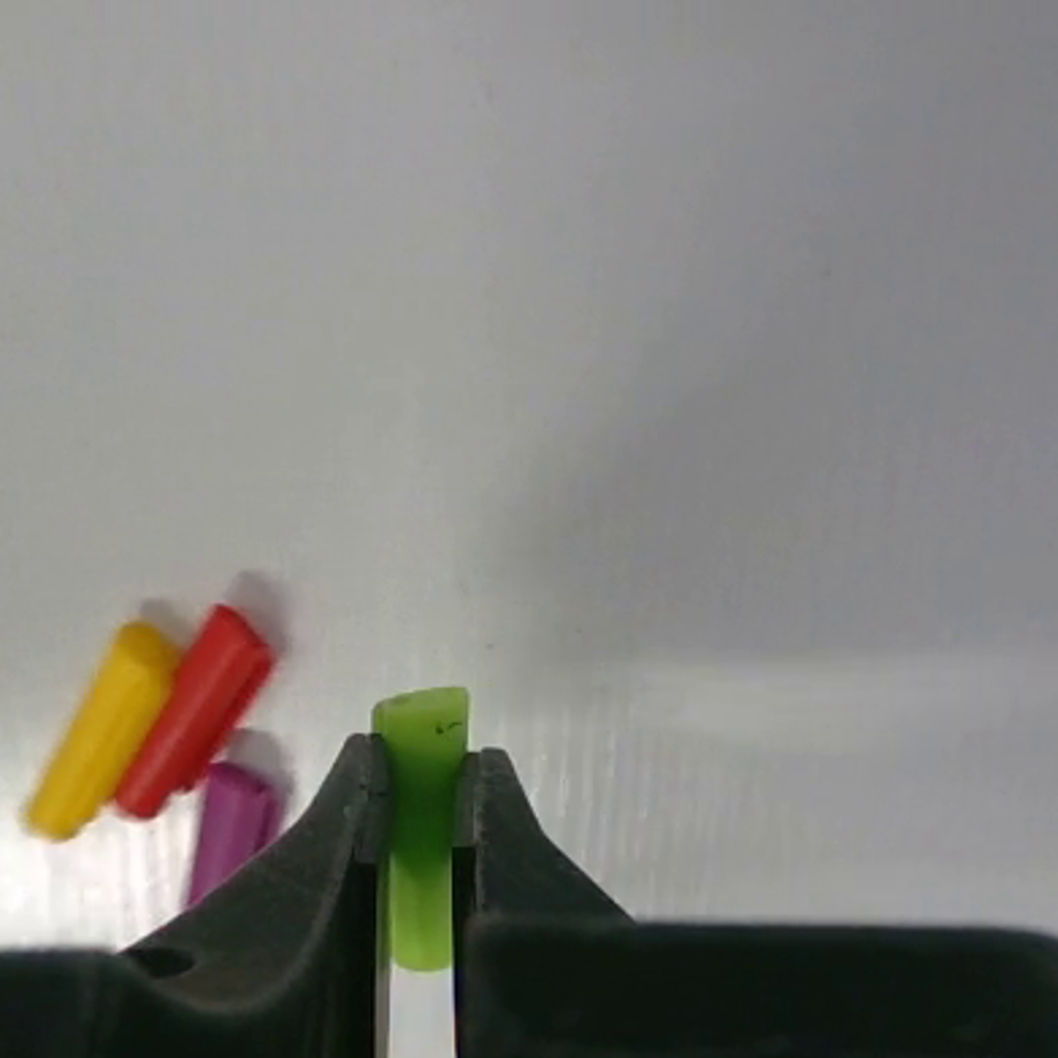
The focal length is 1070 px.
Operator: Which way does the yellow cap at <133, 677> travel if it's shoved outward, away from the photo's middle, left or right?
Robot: Left
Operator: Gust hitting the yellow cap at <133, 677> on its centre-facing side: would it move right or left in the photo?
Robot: Left
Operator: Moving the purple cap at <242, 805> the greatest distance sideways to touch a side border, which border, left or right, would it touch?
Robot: Right
